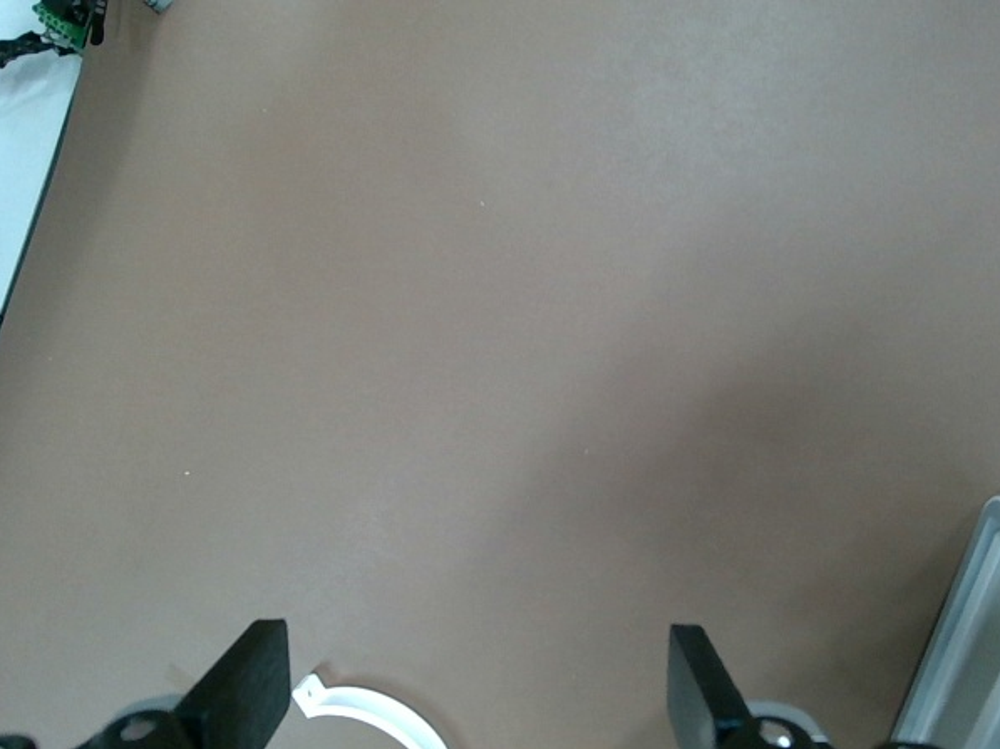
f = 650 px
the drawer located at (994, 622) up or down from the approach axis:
down
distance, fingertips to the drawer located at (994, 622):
30.9 centimeters
